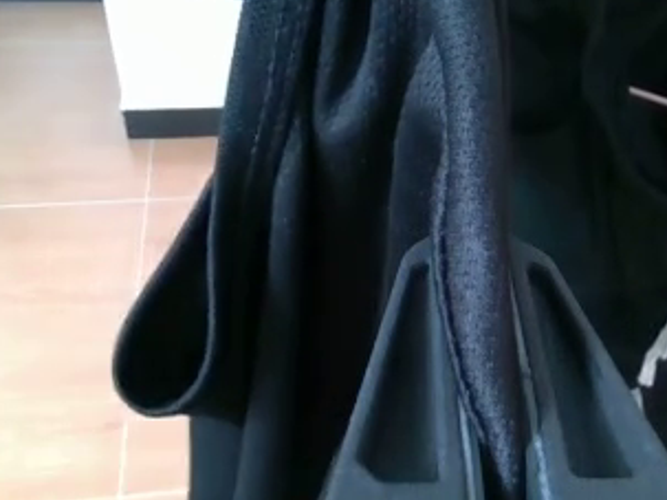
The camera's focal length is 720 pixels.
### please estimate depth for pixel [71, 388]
137.7 centimetres

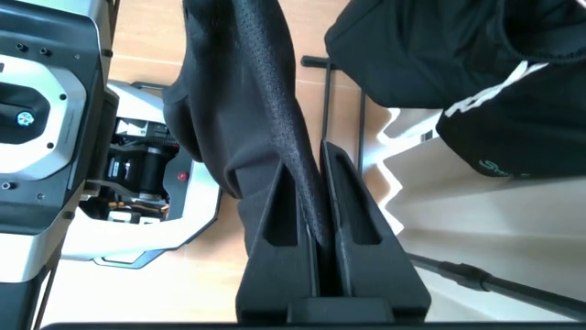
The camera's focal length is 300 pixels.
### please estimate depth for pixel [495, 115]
45.8 centimetres

